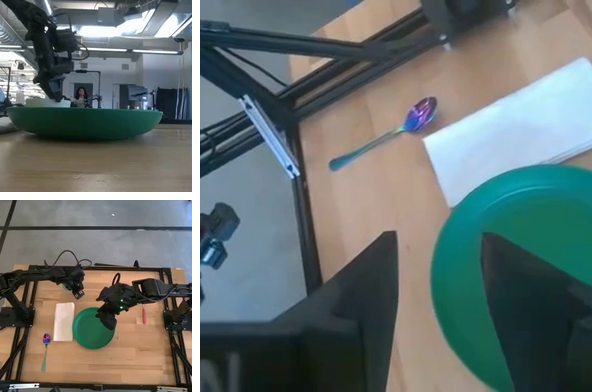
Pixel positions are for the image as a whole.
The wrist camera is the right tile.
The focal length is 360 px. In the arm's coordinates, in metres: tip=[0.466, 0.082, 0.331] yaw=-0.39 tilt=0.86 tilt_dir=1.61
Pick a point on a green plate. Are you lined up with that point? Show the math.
Green plate: pixel (571, 250)
Going straight down, the gripper lands at: (549, 321)
Gap right in the picture ≈ 0.035 m
Gap up in the picture ≈ 0.072 m
Picture right, in the arm's axes = (cos(yaw), sin(yaw)) = (cos(-0.39), sin(-0.39)) = (0.925, -0.380)
Picture up, in the arm's axes = (-sin(yaw), cos(yaw)) = (0.380, 0.925)
Move = gap right × picture right + gap up × picture up = 0.035 × (0.925, -0.380) + 0.072 × (0.380, 0.925) = (0.060, 0.053) m
Goal = tip + move = (0.466, 0.082) + (0.060, 0.053) = (0.526, 0.135) m
Length of the move = √(0.060² + 0.053²) = 0.080 m
Lined up (within 0.02 m)? 0.080 ≥ 0.02, so no
